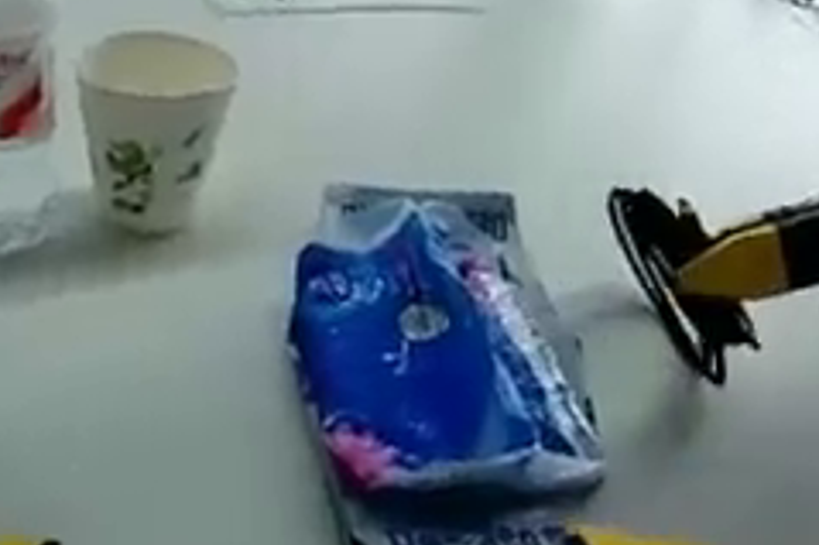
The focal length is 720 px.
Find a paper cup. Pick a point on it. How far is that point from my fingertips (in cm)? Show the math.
Where the fingertips would meet: at (299, 507), depth ≈ 12.4 cm
Paper cup: at (173, 104), depth ≈ 29.6 cm
Ahead = object depth - fingertip depth = 29.6 - 12.4 = 17.2 cm
Right of the fingertips ≈ -5.6 cm
Down from the fingertips ≈ -10.2 cm
Distance = sqrt(ahead^2 + right^2 + down^2) = sqrt(17.2^2 + (-5.6)^2 + (-10.2)^2) = 20.8 cm
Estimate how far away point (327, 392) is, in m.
0.268
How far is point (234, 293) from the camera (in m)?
0.326
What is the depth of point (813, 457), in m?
0.294
